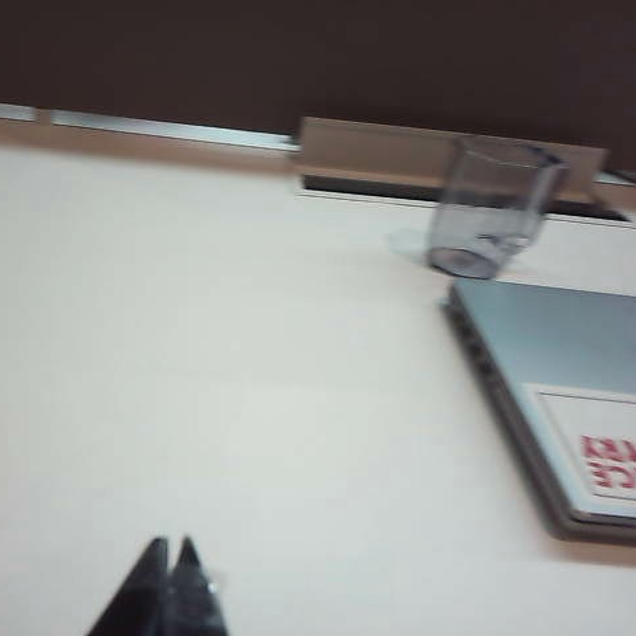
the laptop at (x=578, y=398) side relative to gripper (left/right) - right
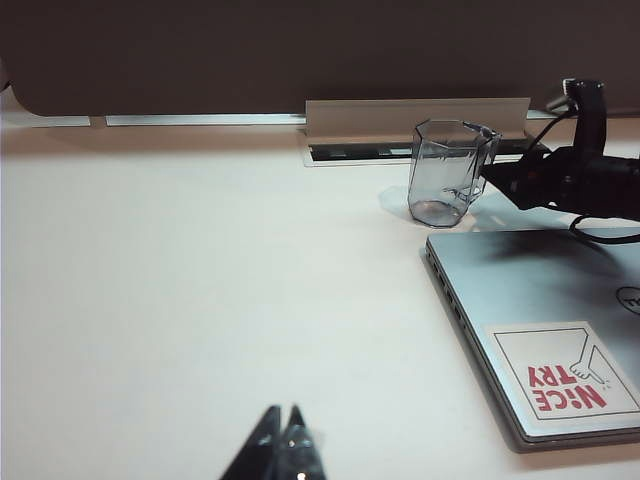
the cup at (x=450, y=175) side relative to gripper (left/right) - right
